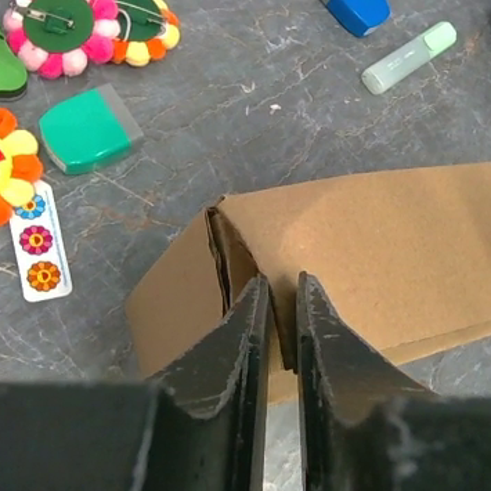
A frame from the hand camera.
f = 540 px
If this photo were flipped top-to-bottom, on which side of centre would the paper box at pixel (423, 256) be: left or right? Right.
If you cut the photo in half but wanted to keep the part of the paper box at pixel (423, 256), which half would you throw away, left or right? Left.
